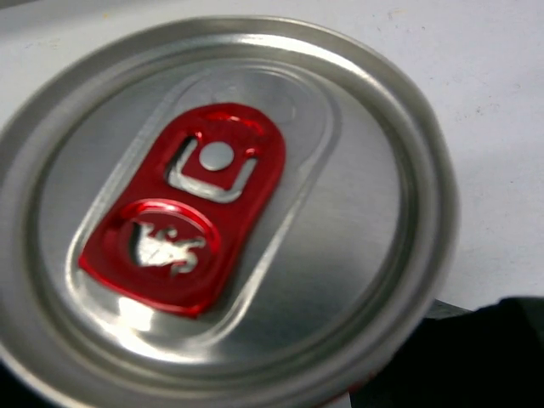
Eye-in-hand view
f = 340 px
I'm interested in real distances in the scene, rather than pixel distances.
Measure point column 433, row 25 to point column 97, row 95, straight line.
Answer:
22.2 cm
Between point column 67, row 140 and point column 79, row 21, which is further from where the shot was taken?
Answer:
point column 79, row 21
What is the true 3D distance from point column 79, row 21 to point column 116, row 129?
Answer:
11.6 cm
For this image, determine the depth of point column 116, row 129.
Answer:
20.5 cm
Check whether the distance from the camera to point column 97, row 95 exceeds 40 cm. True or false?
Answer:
false
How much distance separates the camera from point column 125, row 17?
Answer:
24.6 cm
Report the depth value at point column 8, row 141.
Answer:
20.9 cm
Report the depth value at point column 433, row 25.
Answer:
20.7 cm
